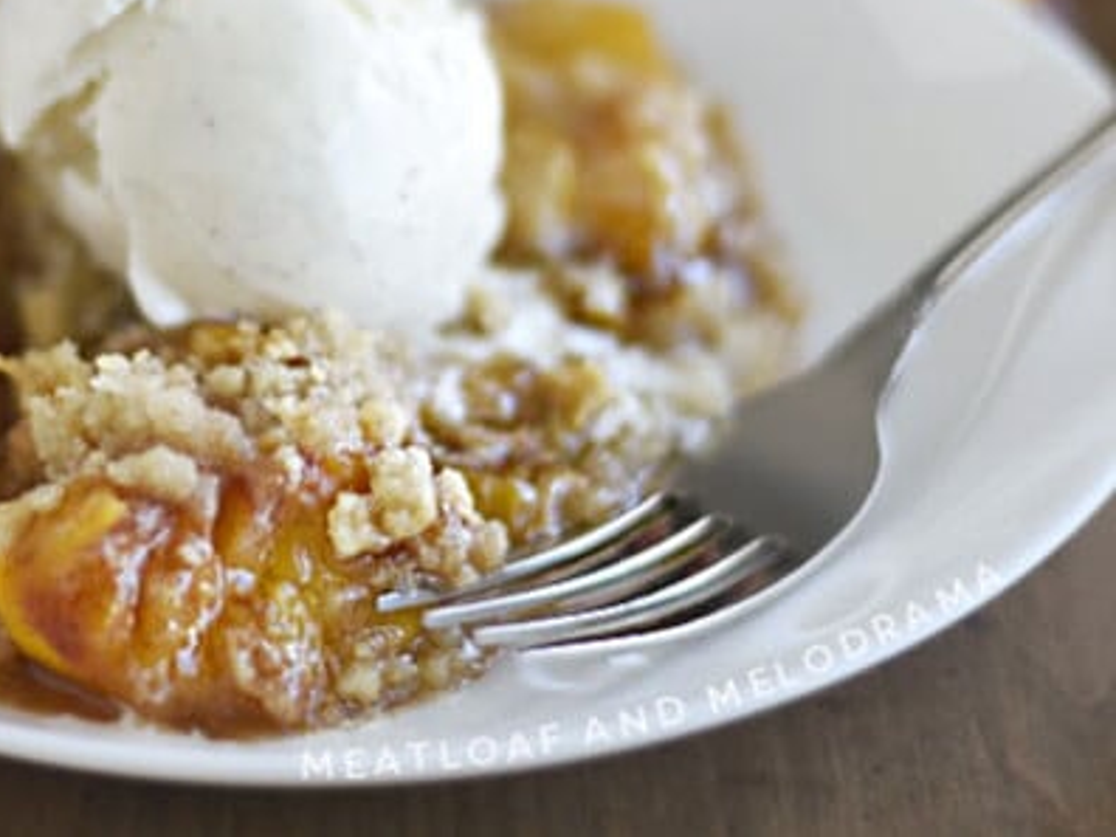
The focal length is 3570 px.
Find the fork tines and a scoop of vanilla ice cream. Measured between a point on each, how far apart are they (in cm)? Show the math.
Fork tines: pixel (607, 579), depth ≈ 39.3 cm
Scoop of vanilla ice cream: pixel (249, 100), depth ≈ 41.9 cm
Difference in the image plane ≈ 6.6 cm
Depth difference = 41.9 − 39.3 = 2.6 cm
Straight-line distance = √(difference in the image plane² + depth difference²) = √(6.6² + 2.6²) = 7.1 cm
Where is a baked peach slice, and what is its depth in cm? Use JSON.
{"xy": [201, 601], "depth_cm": 37.5}
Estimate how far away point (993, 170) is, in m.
0.460
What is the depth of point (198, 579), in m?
0.376
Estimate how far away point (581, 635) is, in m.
0.384
